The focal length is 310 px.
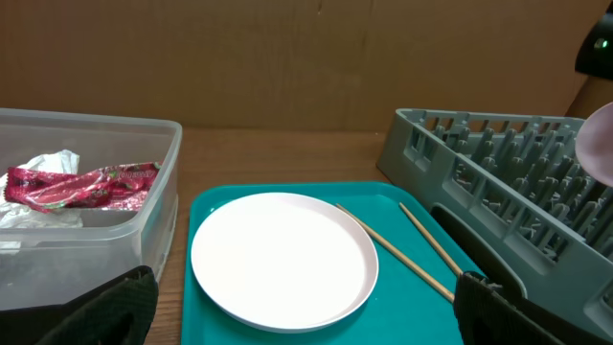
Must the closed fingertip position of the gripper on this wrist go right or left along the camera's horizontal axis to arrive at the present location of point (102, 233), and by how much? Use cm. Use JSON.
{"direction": "left", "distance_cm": 12.5}

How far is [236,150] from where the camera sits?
0.531 m

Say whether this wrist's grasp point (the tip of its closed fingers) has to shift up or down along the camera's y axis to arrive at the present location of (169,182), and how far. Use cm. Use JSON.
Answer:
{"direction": "up", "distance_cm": 2.6}

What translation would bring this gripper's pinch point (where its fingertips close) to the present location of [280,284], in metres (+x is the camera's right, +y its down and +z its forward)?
(-0.025, 0.071, 0.201)

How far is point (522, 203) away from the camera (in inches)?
12.30

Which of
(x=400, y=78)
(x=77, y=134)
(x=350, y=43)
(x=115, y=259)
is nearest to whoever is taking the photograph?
(x=115, y=259)

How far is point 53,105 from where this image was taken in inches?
20.45

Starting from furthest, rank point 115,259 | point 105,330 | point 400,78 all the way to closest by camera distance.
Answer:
point 400,78 > point 115,259 > point 105,330

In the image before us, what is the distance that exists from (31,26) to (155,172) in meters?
0.353

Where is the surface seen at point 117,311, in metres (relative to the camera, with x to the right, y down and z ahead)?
(-0.047, 0.034, 0.076)

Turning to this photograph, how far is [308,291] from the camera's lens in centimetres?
29.3

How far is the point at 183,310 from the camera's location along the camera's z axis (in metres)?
0.250

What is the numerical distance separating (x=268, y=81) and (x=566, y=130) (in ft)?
2.056

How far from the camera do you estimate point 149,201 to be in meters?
0.219

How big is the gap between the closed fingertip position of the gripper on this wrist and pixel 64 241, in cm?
16.9

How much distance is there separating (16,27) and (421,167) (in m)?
0.629

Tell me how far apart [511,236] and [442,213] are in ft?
0.303

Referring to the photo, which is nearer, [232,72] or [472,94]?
[232,72]

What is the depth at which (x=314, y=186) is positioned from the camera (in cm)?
43.7

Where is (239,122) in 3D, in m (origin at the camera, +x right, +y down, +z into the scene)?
(-0.132, -0.101, 0.611)

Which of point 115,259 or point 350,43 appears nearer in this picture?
point 115,259

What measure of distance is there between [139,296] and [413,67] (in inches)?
26.35

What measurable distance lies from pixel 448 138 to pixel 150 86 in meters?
0.542

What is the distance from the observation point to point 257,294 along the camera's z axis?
282 millimetres

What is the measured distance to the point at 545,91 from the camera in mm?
776

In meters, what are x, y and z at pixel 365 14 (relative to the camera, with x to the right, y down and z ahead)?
(0.106, -0.290, 0.565)

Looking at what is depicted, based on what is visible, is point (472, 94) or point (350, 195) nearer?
point (350, 195)
